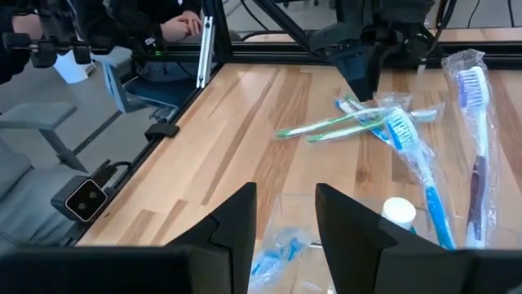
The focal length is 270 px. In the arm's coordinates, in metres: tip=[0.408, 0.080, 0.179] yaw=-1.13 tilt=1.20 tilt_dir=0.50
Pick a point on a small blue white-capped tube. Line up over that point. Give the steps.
Small blue white-capped tube: pixel (400, 212)
Spot straight below the gripper: below the image
Error right in the image ≈ 0.081 m
Error up in the image ≈ 0.045 m
Image right, in the arm's axes = (cos(yaw), sin(yaw)) = (cos(-1.13), sin(-1.13)) = (0.427, -0.904)
Image up, in the arm's axes = (-sin(yaw), cos(yaw)) = (0.904, 0.427)
Move = error right · image right + error up · image up = 0.081 · (0.427, -0.904) + 0.045 · (0.904, 0.427) = (0.075, -0.054) m
Goal = tip + move = (0.408, 0.080) + (0.075, -0.054) = (0.483, 0.026) m
Length of the move = √(0.075² + (-0.054)²) = 0.092 m
Lined up already (within 0.02 m)? 0.092 ≥ 0.02, so no
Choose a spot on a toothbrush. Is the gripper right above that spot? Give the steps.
Toothbrush: pixel (400, 125)
Spot straight below the gripper: below the image
Error right in the image ≈ 0.085 m
Error up in the image ≈ 0.085 m
Image right, in the arm's axes = (cos(yaw), sin(yaw)) = (cos(-1.13), sin(-1.13)) = (0.427, -0.904)
Image up, in the arm's axes = (-sin(yaw), cos(yaw)) = (0.904, 0.427)
Move = error right · image right + error up · image up = 0.085 · (0.427, -0.904) + 0.085 · (0.904, 0.427) = (0.113, -0.041) m
Goal = tip + move = (0.408, 0.080) + (0.113, -0.041) = (0.521, 0.039) m
Length of the move = √(0.113² + (-0.041)²) = 0.120 m
Lined up (within 0.02 m)? 0.120 ≥ 0.02, so no
